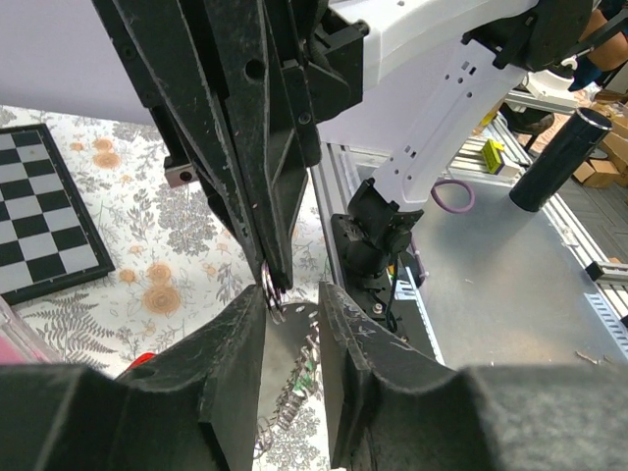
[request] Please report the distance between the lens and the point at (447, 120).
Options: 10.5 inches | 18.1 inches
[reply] 18.1 inches
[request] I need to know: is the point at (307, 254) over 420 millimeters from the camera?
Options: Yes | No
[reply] Yes
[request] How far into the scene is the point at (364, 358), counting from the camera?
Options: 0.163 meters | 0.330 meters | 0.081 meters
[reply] 0.081 meters
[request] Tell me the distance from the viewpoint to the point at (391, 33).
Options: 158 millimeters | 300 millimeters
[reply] 300 millimeters
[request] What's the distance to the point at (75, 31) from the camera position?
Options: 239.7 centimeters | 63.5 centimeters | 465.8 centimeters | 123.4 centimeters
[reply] 63.5 centimeters
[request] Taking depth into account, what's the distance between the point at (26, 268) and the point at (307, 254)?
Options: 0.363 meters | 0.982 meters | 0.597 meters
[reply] 0.363 meters
